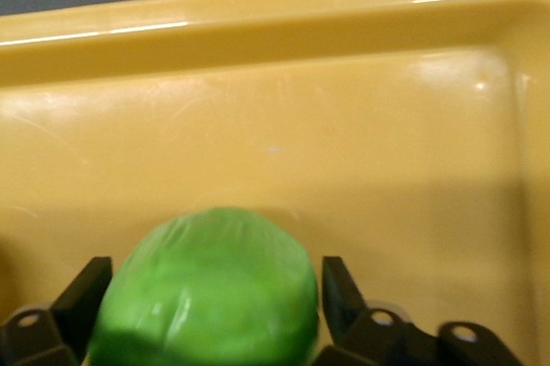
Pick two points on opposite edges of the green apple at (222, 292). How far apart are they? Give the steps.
Physical size: about 6.6 cm
Edge pixels: (106, 292), (318, 292)
Size in the image = 318 - 106 = 212 px
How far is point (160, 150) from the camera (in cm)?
17.4
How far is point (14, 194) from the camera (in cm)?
17.9
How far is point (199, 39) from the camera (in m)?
0.154
